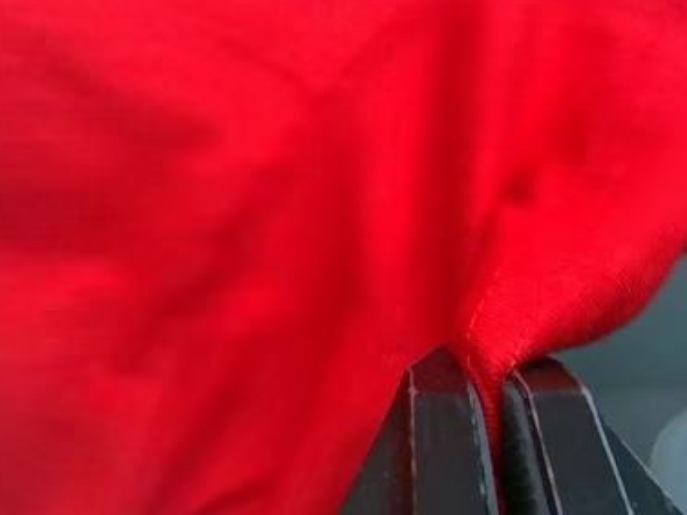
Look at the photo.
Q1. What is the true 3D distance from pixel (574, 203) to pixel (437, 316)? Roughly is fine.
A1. approximately 25 millimetres

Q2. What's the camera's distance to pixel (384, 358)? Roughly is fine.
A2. approximately 103 millimetres

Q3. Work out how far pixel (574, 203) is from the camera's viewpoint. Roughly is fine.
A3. approximately 99 millimetres

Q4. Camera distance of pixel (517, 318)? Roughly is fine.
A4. approximately 84 millimetres

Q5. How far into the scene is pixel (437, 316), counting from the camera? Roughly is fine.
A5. approximately 101 millimetres

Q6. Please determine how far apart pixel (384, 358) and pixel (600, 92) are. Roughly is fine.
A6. approximately 52 millimetres

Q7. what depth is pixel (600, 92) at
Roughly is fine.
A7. approximately 110 millimetres

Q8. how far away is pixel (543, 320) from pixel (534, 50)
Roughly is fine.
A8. approximately 51 millimetres

